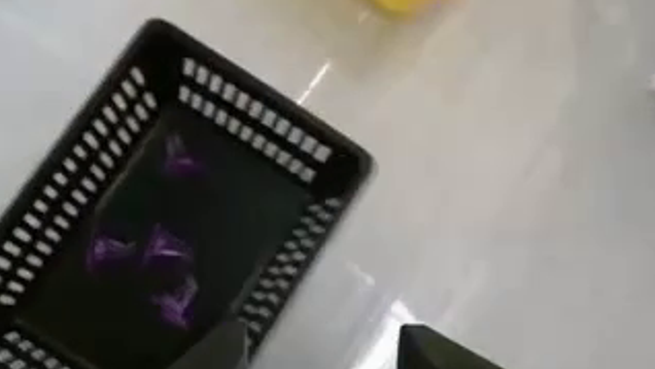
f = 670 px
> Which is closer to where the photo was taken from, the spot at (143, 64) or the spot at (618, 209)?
the spot at (143, 64)
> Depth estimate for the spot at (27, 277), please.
roughly 280 mm
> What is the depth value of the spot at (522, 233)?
roughly 342 mm
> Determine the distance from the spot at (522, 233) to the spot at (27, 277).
roughly 237 mm
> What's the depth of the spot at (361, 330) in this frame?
roughly 317 mm
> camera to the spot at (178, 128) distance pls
roughly 317 mm
